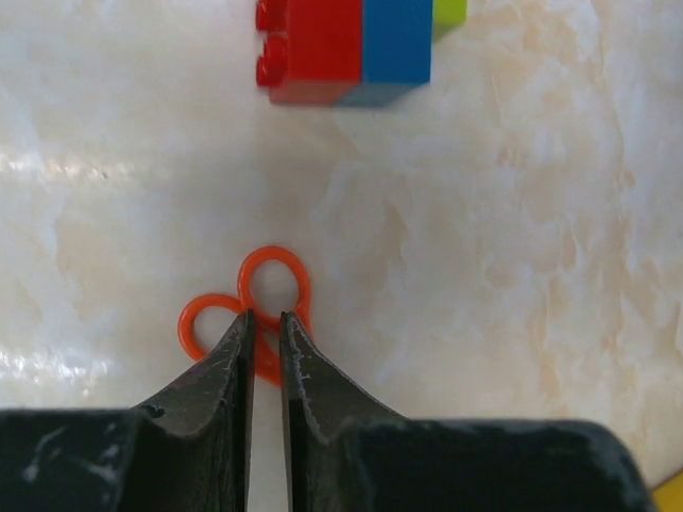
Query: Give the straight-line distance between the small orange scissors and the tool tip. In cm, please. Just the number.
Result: 1.8
